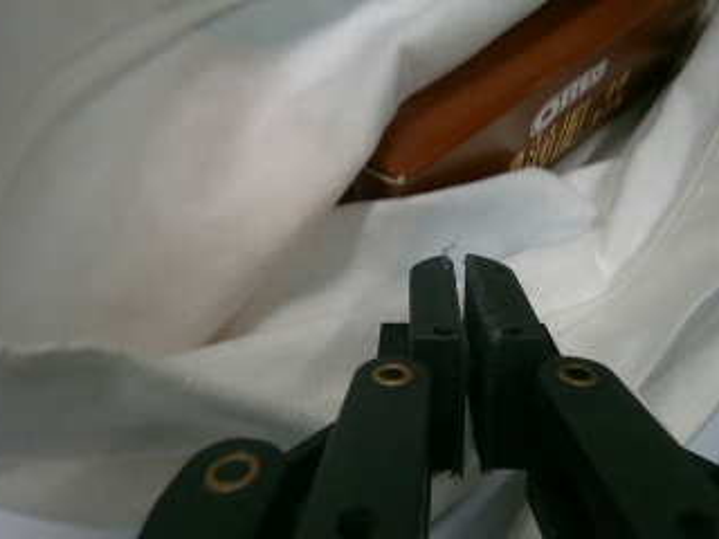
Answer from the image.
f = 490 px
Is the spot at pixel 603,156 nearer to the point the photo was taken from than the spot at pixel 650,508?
No
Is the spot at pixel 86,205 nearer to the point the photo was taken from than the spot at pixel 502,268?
No
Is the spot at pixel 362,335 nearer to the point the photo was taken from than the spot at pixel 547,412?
No
